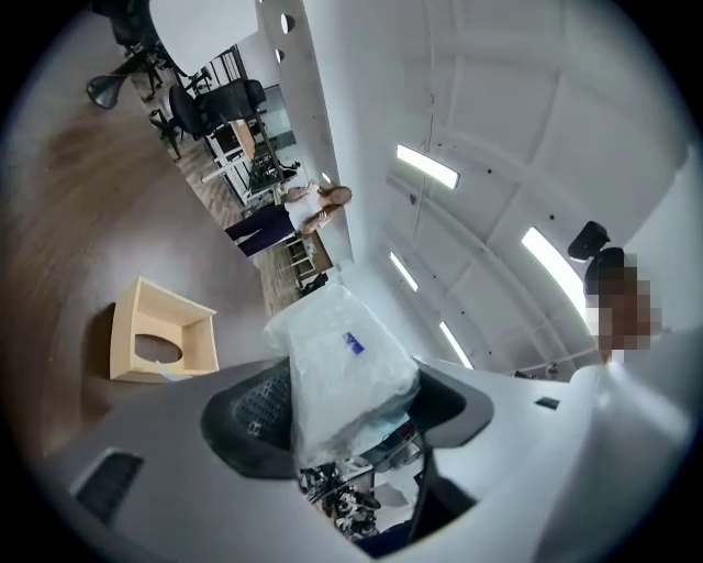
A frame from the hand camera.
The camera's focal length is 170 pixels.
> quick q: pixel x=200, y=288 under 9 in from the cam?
No
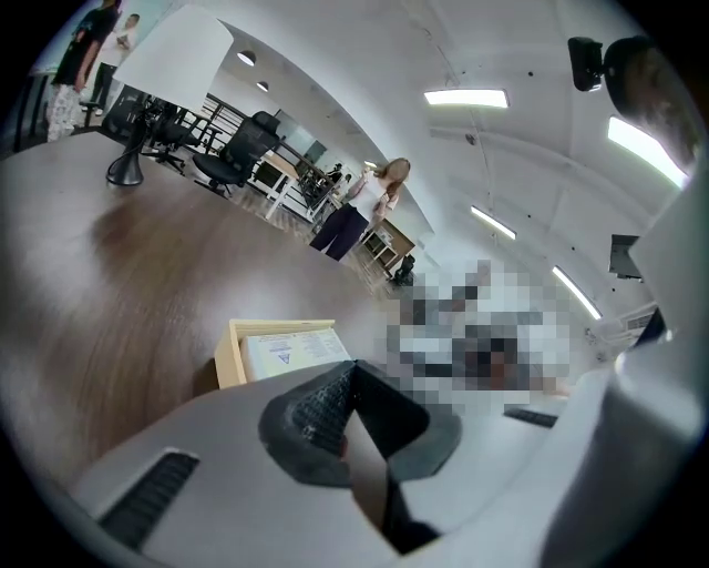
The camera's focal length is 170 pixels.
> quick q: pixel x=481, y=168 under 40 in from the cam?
No
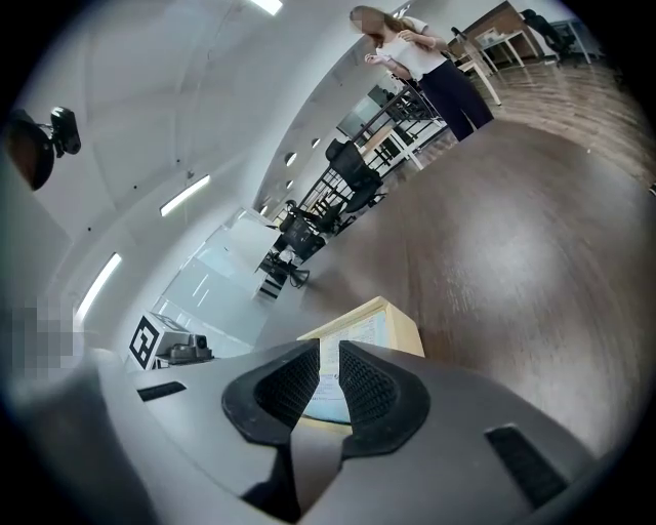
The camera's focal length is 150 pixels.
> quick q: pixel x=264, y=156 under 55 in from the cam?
No
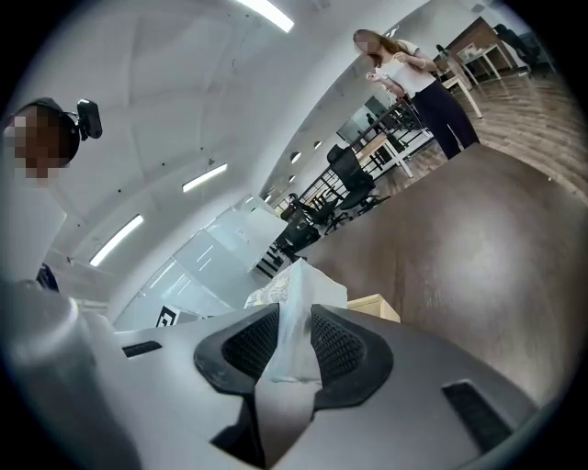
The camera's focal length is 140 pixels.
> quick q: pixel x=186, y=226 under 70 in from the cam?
No
